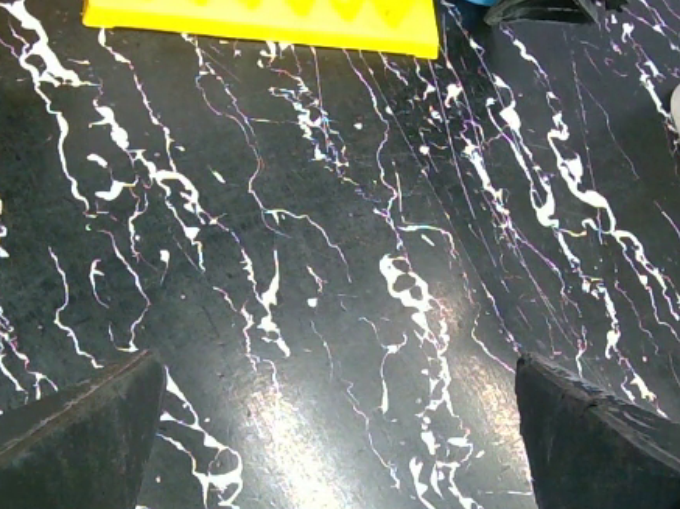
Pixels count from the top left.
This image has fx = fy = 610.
Input: Which object has the greater depth, the spot at x=640, y=489 or the spot at x=322, y=94?
A. the spot at x=640, y=489
B. the spot at x=322, y=94
Output: B
Input: How far is the spot at x=624, y=172 from the spot at x=17, y=111?
A. 231 millimeters
B. 423 millimeters
C. 126 millimeters
Output: B
Input: Hey, which is nearer the camera, the spot at x=388, y=164 or the spot at x=17, y=111?
A. the spot at x=388, y=164
B. the spot at x=17, y=111
Output: B
Input: is the spot at x=624, y=172 further away than 300 millimeters from cam
A. Yes
B. No
Output: A
Input: quick q: the spot at x=568, y=13 under 730 millimeters from the cam?
A. Yes
B. No
Output: A
